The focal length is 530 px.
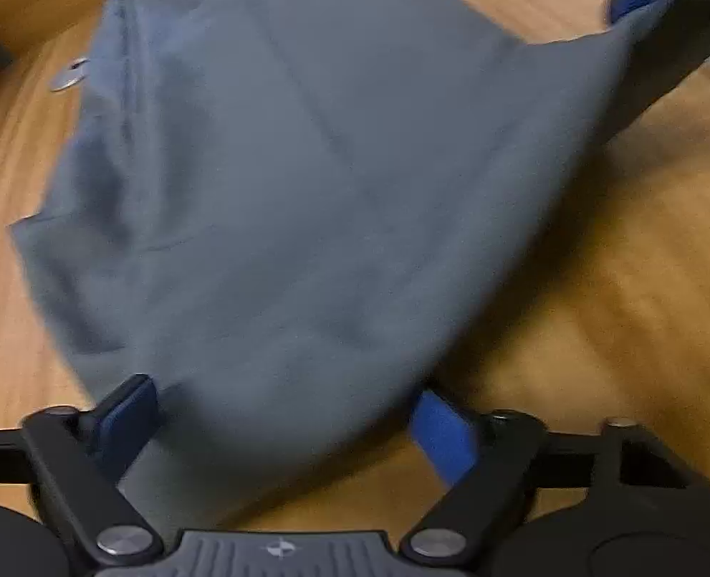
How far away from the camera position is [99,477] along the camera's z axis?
7.2cm

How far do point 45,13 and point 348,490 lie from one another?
686 mm

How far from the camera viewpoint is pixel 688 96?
225 millimetres

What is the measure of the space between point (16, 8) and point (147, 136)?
48.7 cm

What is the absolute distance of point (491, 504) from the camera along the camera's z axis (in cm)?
7.2

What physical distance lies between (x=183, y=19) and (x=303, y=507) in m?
0.358

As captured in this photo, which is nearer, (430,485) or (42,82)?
(430,485)

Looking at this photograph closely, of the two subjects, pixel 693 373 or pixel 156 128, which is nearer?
pixel 693 373

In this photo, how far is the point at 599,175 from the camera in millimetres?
214

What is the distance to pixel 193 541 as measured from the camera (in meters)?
0.060

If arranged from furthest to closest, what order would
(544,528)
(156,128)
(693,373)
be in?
(156,128) → (693,373) → (544,528)

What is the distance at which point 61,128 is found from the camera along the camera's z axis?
380mm

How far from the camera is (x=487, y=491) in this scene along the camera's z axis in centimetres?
7.5

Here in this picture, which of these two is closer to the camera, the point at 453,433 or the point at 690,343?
the point at 453,433

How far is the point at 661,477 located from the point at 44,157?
429 mm

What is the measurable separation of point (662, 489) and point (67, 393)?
222 mm

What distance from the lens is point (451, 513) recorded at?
69 millimetres

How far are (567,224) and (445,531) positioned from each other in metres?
0.168

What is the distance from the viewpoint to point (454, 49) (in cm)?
25.9

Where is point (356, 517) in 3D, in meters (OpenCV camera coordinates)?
(0.002, 0.072, 0.159)

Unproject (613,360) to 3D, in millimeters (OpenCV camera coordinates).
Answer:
(89, 25, 168)

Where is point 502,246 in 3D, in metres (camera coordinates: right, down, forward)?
(0.045, -0.012, 0.161)

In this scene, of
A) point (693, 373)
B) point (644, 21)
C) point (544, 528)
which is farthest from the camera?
point (693, 373)
